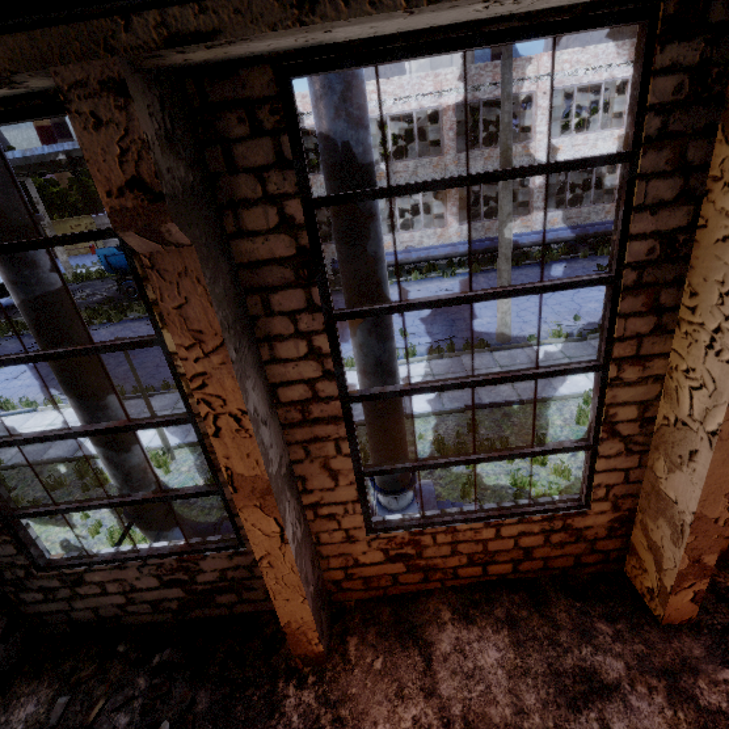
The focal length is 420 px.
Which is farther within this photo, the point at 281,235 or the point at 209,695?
the point at 209,695

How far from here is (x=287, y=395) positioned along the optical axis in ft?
14.8

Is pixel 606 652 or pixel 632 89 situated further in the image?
pixel 606 652

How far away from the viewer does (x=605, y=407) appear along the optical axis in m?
4.65

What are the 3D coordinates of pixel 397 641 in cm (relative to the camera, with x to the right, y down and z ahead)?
(44, 358, 543)

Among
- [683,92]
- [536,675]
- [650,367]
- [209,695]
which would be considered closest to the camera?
[683,92]

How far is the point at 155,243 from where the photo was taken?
2927mm

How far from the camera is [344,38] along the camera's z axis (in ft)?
8.75

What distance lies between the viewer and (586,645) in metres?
5.06

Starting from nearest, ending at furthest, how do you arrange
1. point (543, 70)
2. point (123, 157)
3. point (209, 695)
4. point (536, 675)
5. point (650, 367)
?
point (123, 157) → point (650, 367) → point (536, 675) → point (209, 695) → point (543, 70)

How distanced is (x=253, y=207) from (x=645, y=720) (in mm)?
6522

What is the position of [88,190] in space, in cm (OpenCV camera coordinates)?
(-3750, -2363, 5742)

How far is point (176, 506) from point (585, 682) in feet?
25.9

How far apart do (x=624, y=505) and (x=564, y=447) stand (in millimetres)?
1332

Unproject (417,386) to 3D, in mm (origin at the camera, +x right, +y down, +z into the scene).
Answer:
(582, 236, 4557)

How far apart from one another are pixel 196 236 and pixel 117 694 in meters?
6.09

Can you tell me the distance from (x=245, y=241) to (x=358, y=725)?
17.7ft

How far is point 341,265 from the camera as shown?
197 inches

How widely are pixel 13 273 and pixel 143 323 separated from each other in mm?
17873

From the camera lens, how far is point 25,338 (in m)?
21.4

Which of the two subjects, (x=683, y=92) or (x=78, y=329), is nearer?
(x=683, y=92)

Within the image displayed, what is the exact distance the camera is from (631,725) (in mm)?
4408

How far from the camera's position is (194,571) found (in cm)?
577
